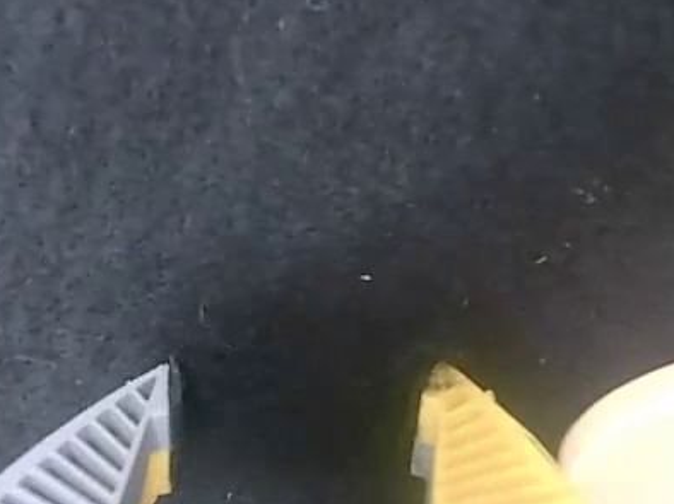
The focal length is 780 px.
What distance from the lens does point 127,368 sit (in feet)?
0.406

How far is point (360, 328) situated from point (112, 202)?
0.145ft

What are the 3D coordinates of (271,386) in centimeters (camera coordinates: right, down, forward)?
(-1.1, 2.2, 12.8)

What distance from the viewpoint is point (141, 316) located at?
0.121m

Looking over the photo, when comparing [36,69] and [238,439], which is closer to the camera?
[36,69]

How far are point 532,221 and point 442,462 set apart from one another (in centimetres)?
4.2

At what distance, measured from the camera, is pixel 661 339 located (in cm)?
13.4

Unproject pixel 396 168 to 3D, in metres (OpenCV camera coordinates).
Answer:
(0.009, -0.013, 0.119)

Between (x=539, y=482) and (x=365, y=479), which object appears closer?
(x=539, y=482)

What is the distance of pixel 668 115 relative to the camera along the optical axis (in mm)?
123

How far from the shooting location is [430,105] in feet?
0.384

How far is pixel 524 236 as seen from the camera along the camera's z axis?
126mm

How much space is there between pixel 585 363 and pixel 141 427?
0.074 metres

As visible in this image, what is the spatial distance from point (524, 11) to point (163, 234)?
0.061 metres

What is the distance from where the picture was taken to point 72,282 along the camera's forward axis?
0.118 m

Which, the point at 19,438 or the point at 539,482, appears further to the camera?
the point at 19,438

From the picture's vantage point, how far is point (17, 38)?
106 millimetres

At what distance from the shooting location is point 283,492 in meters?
0.135

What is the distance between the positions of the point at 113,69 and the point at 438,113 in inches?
1.87

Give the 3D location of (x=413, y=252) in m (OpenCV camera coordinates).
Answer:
(0.012, 0.000, 0.124)

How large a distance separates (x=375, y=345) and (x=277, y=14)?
0.177 feet
